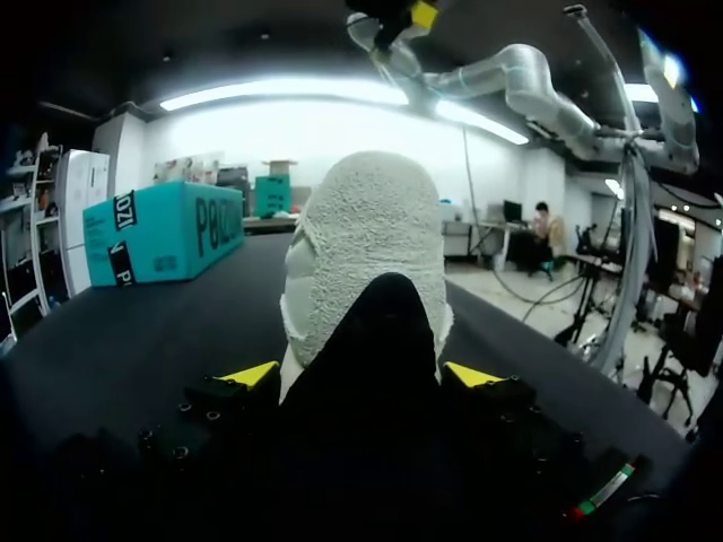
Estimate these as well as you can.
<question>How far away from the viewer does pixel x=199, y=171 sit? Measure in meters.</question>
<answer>2.435 m</answer>
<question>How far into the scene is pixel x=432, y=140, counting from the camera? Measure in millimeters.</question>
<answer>3140 mm</answer>
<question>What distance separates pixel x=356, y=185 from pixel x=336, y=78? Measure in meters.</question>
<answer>3.235 m</answer>
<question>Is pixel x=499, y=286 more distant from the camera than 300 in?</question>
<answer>no</answer>
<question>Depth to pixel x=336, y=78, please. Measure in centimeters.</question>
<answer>219.7 cm</answer>
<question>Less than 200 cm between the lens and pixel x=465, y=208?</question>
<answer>no</answer>
